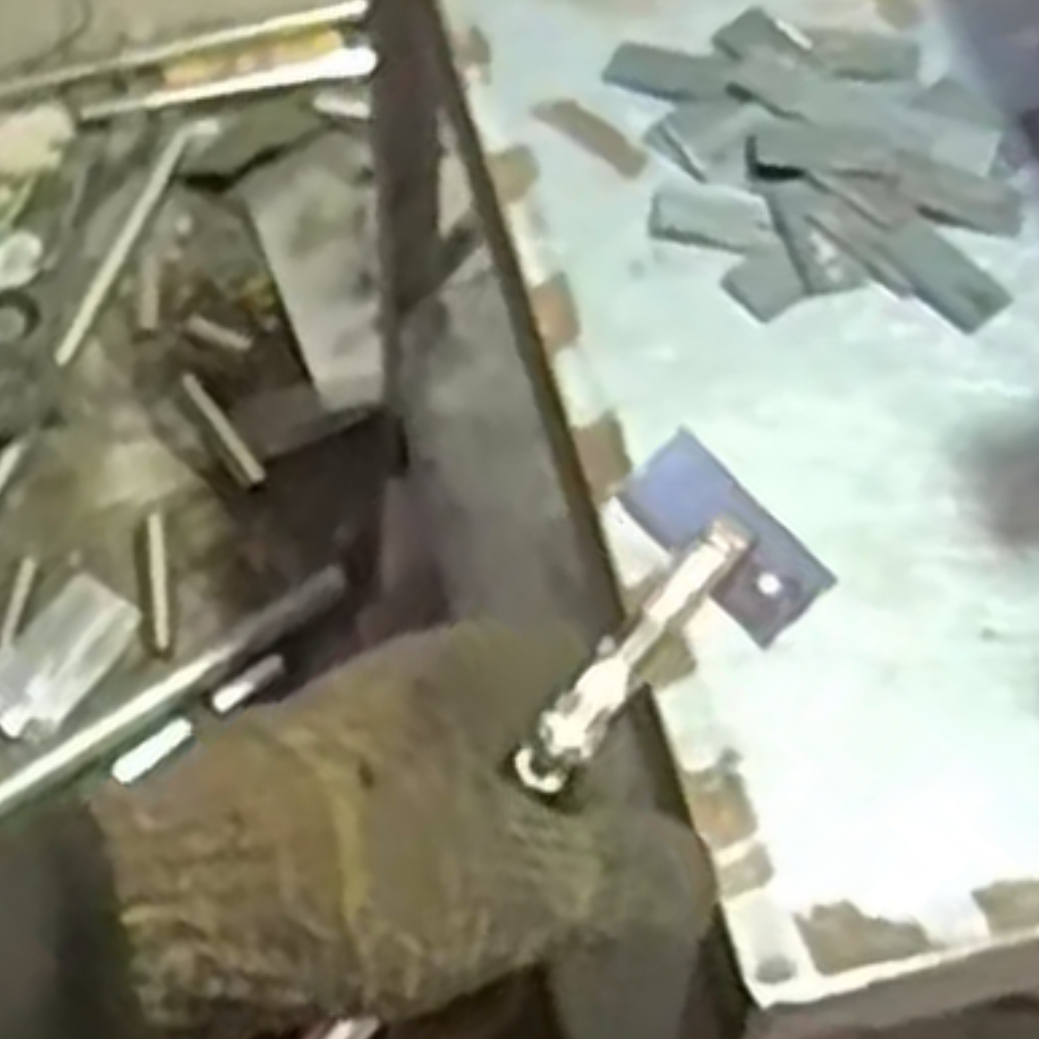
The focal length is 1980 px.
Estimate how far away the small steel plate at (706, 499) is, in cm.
44.6
